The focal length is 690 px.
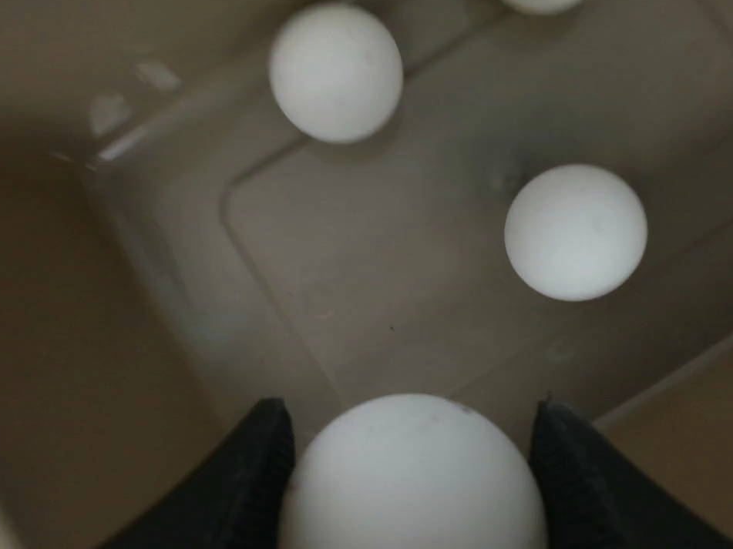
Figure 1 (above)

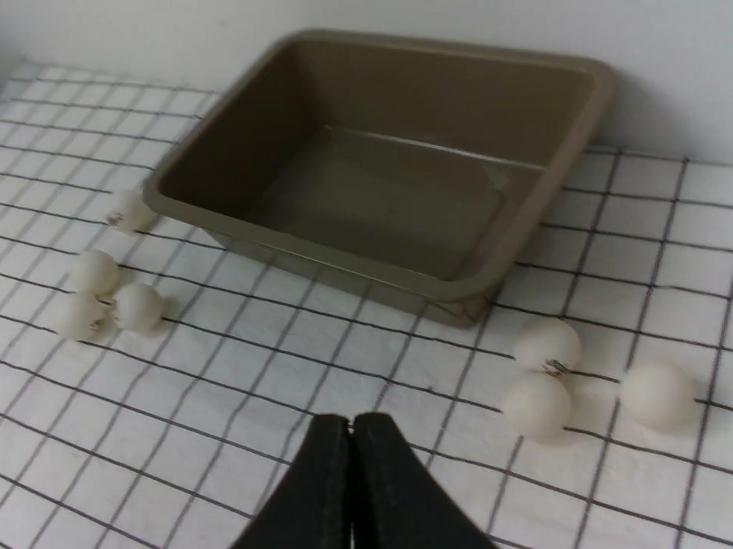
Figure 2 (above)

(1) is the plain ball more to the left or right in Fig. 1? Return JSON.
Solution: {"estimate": "right"}
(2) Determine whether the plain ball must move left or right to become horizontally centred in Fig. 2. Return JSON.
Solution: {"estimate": "left"}
